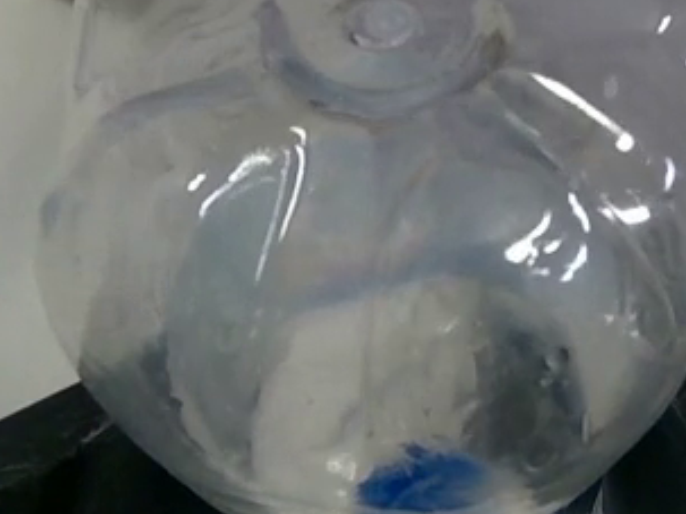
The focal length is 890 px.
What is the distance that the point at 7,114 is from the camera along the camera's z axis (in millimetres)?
443

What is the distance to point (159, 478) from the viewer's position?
0.343 feet

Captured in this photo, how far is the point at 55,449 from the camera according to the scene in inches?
3.47

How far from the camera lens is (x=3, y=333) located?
38.6 cm

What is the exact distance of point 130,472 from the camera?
0.094 meters

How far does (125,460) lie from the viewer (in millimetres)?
93
